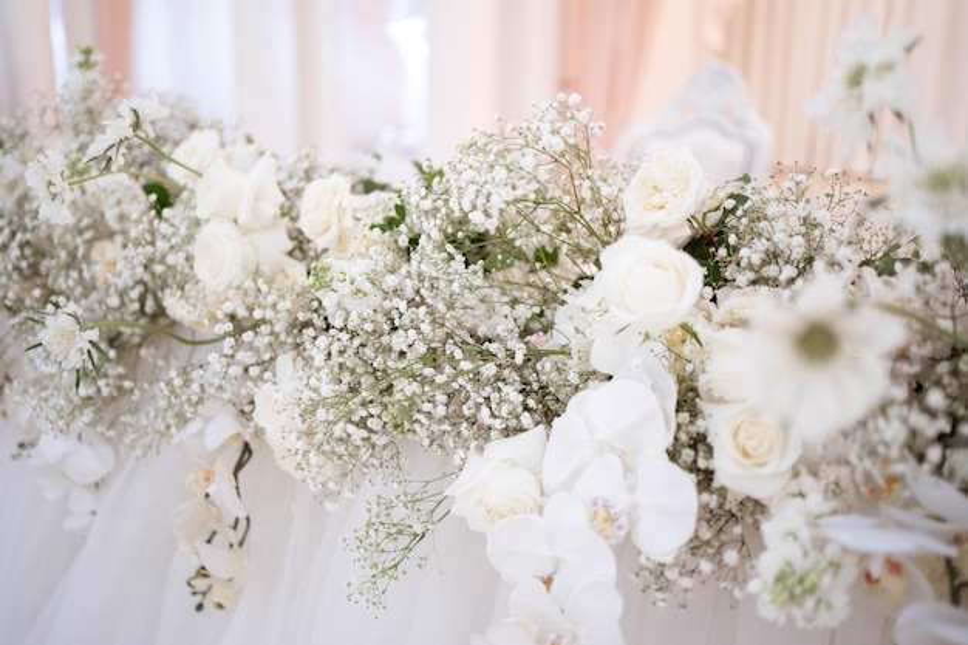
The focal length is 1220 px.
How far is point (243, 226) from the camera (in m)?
0.97
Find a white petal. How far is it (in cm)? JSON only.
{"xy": [664, 509], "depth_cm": 70.1}
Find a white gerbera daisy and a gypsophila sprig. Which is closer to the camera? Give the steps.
White gerbera daisy: at (818, 359), depth ≈ 60.1 cm
Gypsophila sprig: at (395, 537), depth ≈ 83.0 cm
Compare the depths: 60.1 < 83.0
Answer: white gerbera daisy
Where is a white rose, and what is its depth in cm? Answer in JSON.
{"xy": [648, 283], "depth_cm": 70.6}
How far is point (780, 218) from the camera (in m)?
0.81
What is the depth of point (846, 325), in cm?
60.0
